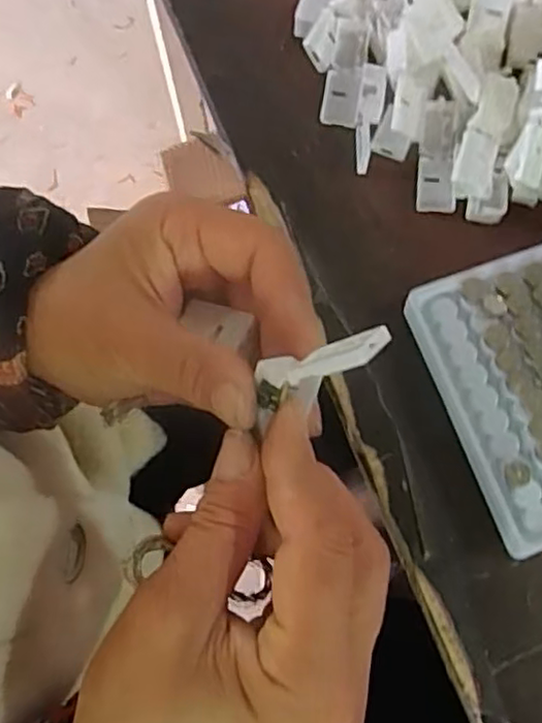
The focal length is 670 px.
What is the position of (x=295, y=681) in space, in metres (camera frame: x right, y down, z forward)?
(0.006, 0.082, 0.164)

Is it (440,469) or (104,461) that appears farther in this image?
(104,461)

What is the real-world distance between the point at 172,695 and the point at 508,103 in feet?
1.008

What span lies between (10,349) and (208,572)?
116 mm

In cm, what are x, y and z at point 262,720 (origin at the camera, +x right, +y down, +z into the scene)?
(-0.2, 9.1, 16.2)

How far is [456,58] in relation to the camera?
338 mm

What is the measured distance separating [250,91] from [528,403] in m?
0.226

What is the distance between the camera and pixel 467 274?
0.321 metres

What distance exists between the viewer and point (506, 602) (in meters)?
0.287

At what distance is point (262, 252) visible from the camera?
0.219 m

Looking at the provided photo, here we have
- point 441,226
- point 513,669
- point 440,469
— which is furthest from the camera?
point 441,226

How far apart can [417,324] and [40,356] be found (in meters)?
0.171

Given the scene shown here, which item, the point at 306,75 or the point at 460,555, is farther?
the point at 306,75

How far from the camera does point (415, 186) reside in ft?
1.173

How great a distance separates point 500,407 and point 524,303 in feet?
0.170

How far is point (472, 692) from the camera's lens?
0.906 ft

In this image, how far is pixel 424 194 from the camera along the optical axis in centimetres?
35.5

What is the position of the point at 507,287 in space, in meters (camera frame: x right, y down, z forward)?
(0.112, -0.033, 0.317)

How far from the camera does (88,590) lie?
0.283 meters

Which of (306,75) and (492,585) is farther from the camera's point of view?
(306,75)

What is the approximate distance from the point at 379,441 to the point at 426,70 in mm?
193

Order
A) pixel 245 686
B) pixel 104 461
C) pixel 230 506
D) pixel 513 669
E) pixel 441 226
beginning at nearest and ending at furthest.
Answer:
pixel 245 686, pixel 230 506, pixel 513 669, pixel 441 226, pixel 104 461

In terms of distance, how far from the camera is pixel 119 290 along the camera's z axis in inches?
9.24
